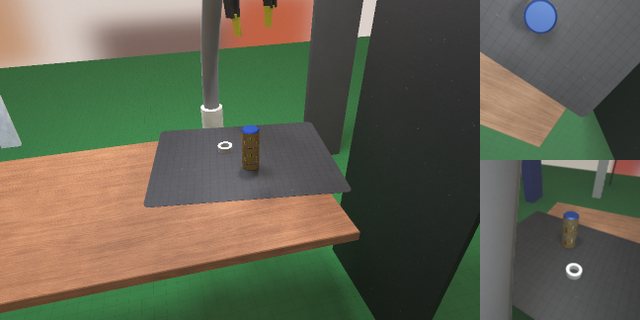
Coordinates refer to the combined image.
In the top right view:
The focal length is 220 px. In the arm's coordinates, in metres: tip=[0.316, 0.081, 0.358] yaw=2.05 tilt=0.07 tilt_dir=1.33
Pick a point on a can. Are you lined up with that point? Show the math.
Can: at (540, 16)
Spot straight below the gripper: (545, 22)
Offset right in the picture ≈ -0.009 m
Offset up in the picture ≈ 0.009 m
Picture right, in the arm's axes = (cos(yaw), sin(yaw)) = (cos(2.05), sin(2.05)) = (-0.461, 0.887)
Picture up, in the arm's axes = (-sin(yaw), cos(yaw)) = (-0.887, -0.461)
Move = offset right × picture right + offset up × picture up = -0.009 × (-0.461, 0.887) + 0.009 × (-0.887, -0.461) = (-0.004, -0.012) m
New position = tip + move = (0.316, 0.081) + (-0.004, -0.012) = (0.312, 0.069) m
Distance to move = √((-0.004)² + (-0.012)²) = 0.013 m
Lined up (within 0.02 m)? 0.013 < 0.02, so yes
